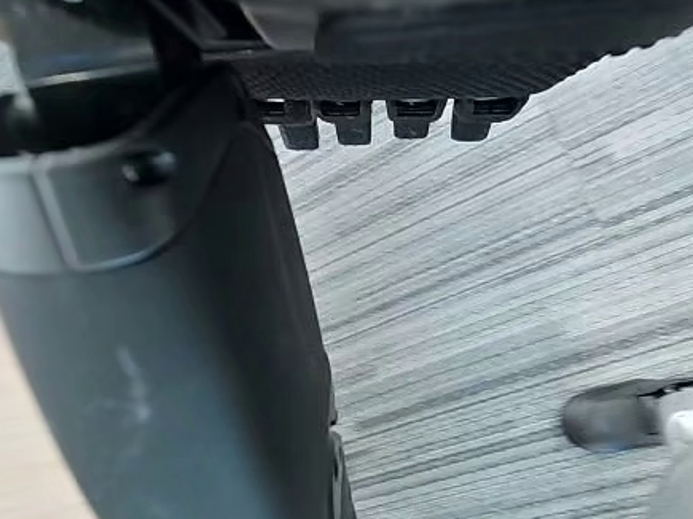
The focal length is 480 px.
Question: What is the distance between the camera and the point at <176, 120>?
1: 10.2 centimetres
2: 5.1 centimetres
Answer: 2

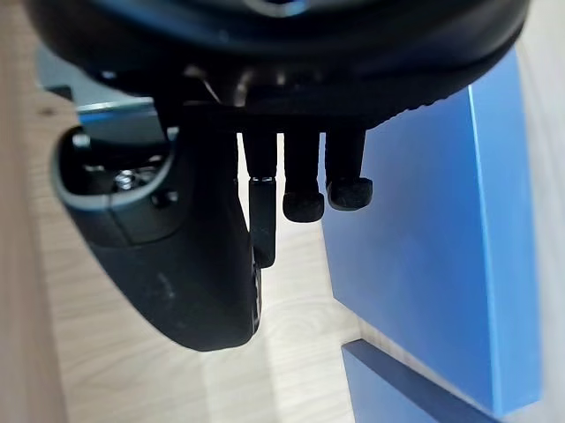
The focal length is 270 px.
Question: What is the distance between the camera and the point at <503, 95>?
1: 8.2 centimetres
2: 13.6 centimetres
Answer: 2

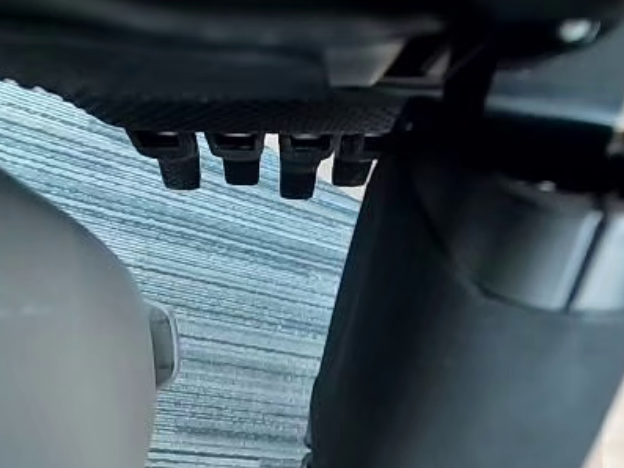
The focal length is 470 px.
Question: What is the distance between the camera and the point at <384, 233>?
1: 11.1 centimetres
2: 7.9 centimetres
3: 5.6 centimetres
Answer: 3

